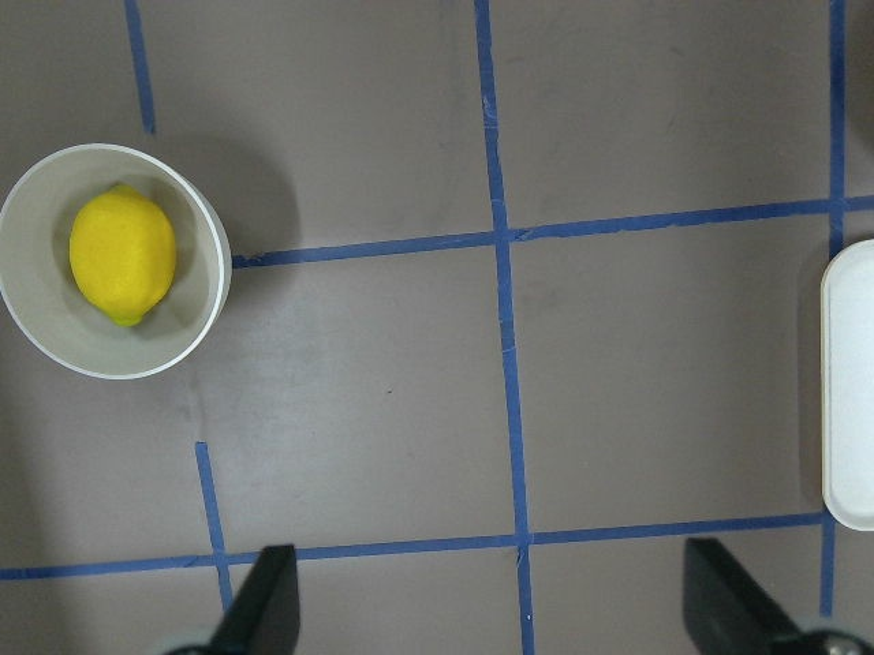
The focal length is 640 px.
How far laterally do the gripper fingers have to travel to be aligned with the white tray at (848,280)?
A: 278 mm left B: 278 mm right
-> B
Would you need to slide right to line up with the bowl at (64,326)?
A: Yes B: No
-> B
Would moving the gripper 100 mm in its pointing direction leave it still before the white tray?
A: Yes B: No
-> A
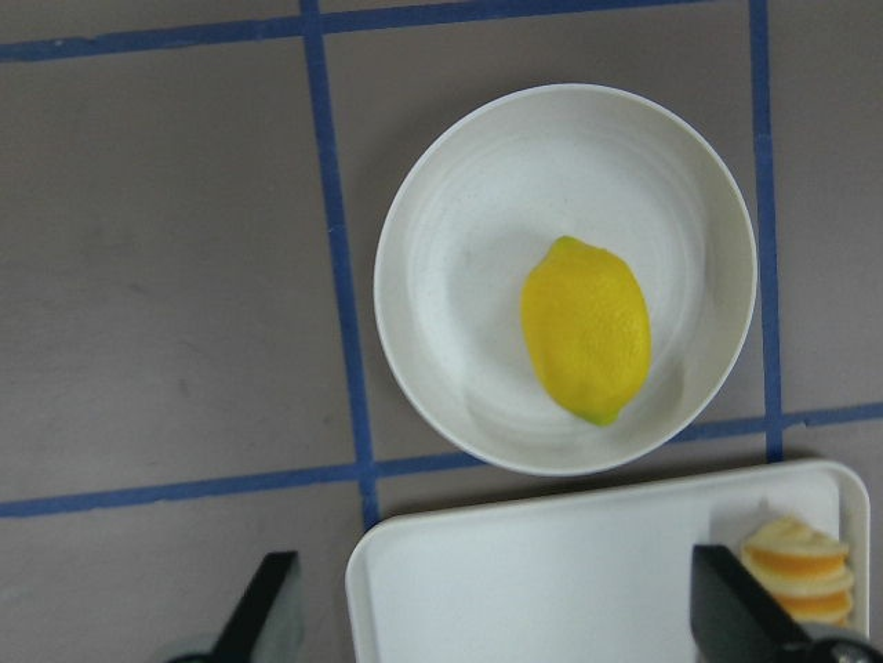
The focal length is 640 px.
How far laterally do the gripper fingers have to travel to be aligned with the bowl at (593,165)?
A: 66 mm left B: 66 mm right
-> B
Would you need to slide right to line up with the white tray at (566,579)?
A: Yes B: No
-> A
Would moving the gripper 100 mm in its pointing direction leave it still before the bowl?
A: Yes B: No
-> A
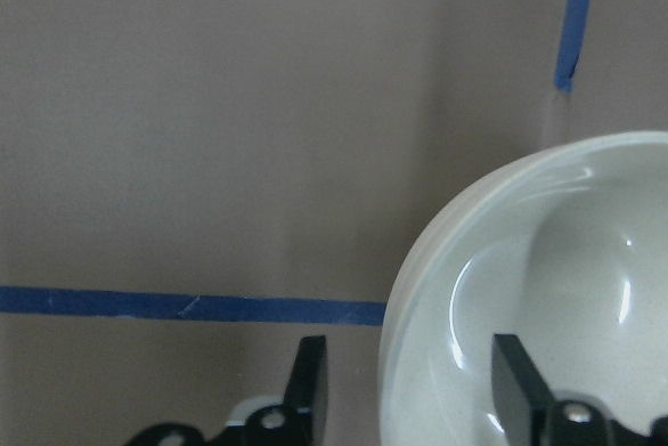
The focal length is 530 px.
How far laterally do the gripper fingers have to travel to be aligned with the shallow white plate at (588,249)?
A: 79 mm left B: 79 mm right
-> B
Would moving the gripper 100 mm in its pointing direction leave it still before the shallow white plate?
A: Yes B: No
-> B
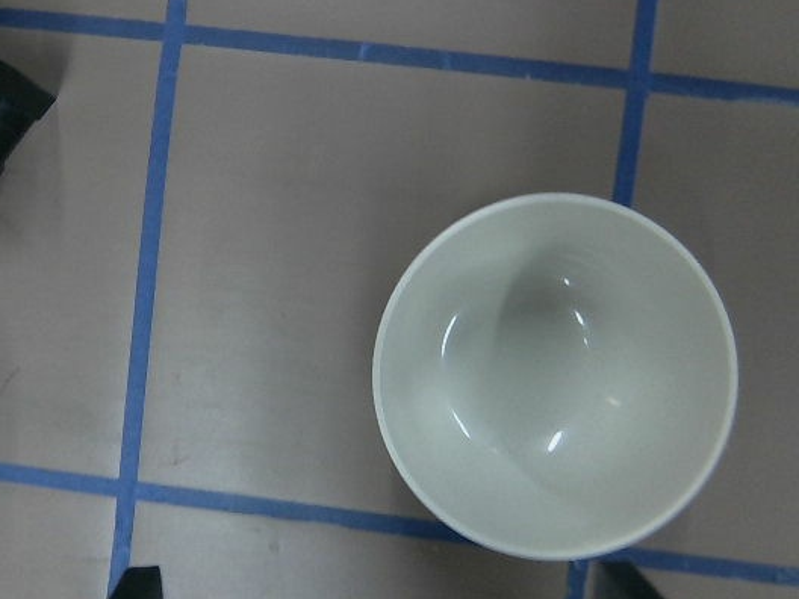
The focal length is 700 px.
How far laterally do the gripper fingers have to travel to be aligned with the bowl at (554,365)?
A: 107 mm right B: 107 mm left
-> A
Would moving the gripper 97 mm in its pointing direction leave it still before the bowl at (554,365)?
A: Yes B: No
-> A
